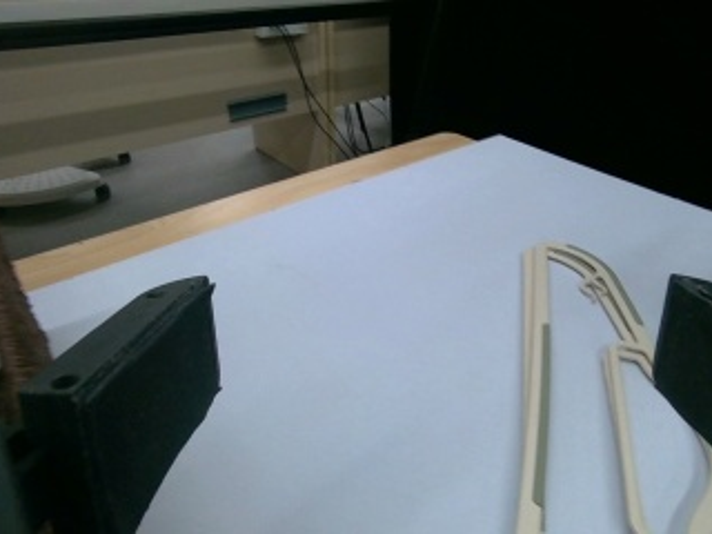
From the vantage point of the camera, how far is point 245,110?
1574mm

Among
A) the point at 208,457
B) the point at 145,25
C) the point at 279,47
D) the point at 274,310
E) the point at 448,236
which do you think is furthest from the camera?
the point at 279,47

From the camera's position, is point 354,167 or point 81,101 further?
point 81,101

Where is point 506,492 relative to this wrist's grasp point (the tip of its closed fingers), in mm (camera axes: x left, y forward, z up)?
(-67, 149, -117)

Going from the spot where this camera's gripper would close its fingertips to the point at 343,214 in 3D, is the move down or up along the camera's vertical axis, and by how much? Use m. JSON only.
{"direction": "up", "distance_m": 0.064}

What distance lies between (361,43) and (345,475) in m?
1.677

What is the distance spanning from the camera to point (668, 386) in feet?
0.288

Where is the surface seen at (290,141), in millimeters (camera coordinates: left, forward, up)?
(264, 1982, 512)

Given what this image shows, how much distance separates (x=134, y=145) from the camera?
1.431 metres

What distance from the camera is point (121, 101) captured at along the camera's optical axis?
1.357 meters

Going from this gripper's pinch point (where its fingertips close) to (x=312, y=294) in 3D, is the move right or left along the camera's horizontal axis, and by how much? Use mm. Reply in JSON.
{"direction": "left", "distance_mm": 52}

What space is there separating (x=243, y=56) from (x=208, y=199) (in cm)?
56.0

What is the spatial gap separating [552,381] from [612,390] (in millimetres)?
39

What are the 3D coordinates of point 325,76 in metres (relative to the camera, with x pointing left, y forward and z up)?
(0.102, 1.672, 0.657)

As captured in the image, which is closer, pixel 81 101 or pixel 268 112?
pixel 81 101

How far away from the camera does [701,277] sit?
1.395 feet

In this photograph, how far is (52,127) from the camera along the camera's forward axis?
51.03 inches

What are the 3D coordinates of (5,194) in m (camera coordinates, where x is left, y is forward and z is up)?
(1.150, 1.649, 0.238)

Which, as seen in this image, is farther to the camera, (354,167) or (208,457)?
(354,167)

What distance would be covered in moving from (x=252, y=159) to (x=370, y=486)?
6.608 ft

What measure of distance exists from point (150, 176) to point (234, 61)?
2.424 feet

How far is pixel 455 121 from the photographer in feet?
4.875

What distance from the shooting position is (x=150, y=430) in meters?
0.073

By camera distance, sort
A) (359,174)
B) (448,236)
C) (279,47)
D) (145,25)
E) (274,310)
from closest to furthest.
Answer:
(274,310), (448,236), (359,174), (145,25), (279,47)

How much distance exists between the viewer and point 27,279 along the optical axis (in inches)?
17.91

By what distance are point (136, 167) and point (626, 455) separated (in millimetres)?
2144

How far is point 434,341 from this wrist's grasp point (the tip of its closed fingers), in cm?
25.8
